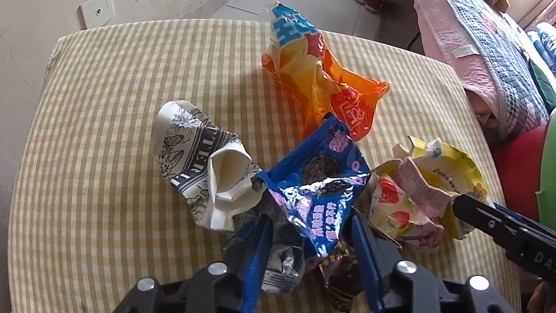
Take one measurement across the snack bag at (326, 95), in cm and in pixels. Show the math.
Physical size ≈ 10.5 cm
Edge pixels: (268, 50), (369, 130)
Size in pixels = sqrt((369 - 268)^2 + (130 - 50)^2) = 129 px
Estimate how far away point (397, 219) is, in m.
0.158
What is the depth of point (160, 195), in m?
0.144
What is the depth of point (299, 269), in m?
0.103
